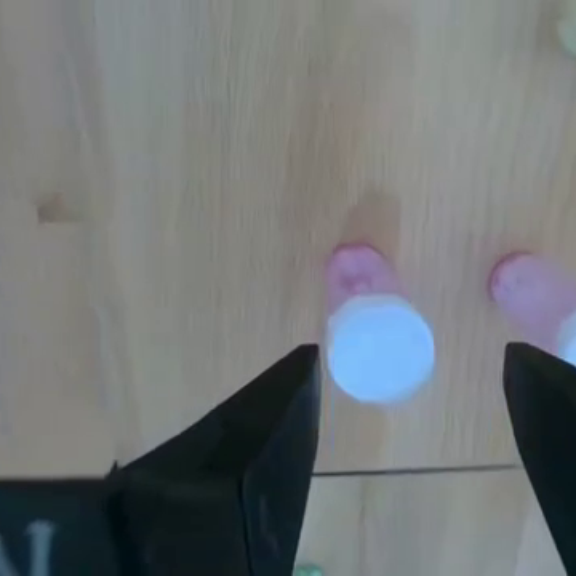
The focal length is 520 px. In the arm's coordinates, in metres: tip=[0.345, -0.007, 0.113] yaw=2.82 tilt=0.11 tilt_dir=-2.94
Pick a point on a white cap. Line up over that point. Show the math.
White cap: pixel (380, 351)
Going straight down, the gripper lands at: (396, 339)
Offset right in the image ≈ -0.004 m
Offset up in the image ≈ -0.003 m
Image right, in the arm's axes = (cos(yaw), sin(yaw)) = (cos(2.82), sin(2.82)) = (-0.949, 0.316)
Image up, in the arm's axes = (-sin(yaw), cos(yaw)) = (-0.316, -0.949)
Move = offset right · image right + offset up · image up = -0.004 · (-0.949, 0.316) + (-0.003) · (-0.316, -0.949) = (0.005, 0.002) m
New position = tip + move = (0.345, -0.007) + (0.005, 0.002) = (0.350, -0.005) m
Length of the move = √(0.005² + 0.002²) = 0.005 m
Lined up before the move (within 0.02 m)? 0.005 < 0.02, so yes
